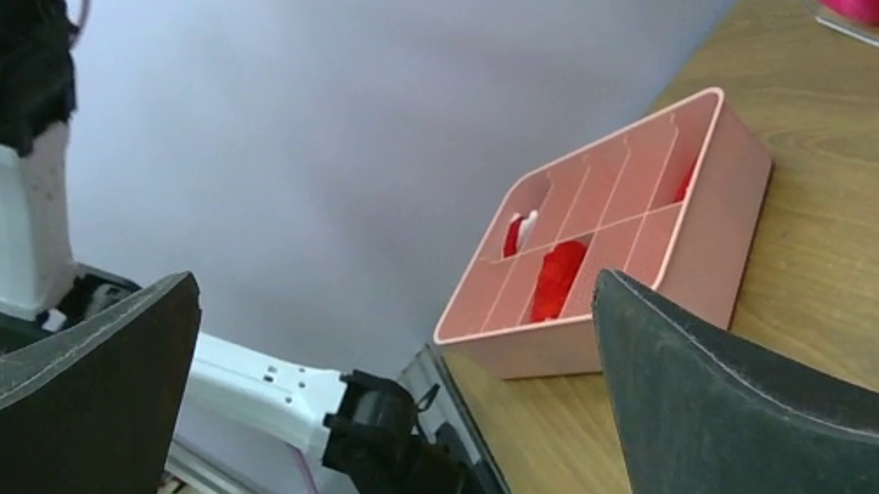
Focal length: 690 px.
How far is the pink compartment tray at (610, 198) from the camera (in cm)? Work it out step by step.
True size: about 34.2 cm
Edge pixels: (436, 342), (765, 184)
Apparent size = sqrt((765 - 436)^2 + (342 - 184)^2) = 365 px
Distance = focal length * true size / apparent size = 690 * 34.2 / 365 = 64.7 cm
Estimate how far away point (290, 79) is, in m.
0.835
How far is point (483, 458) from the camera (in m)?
0.656
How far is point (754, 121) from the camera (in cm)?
66.4
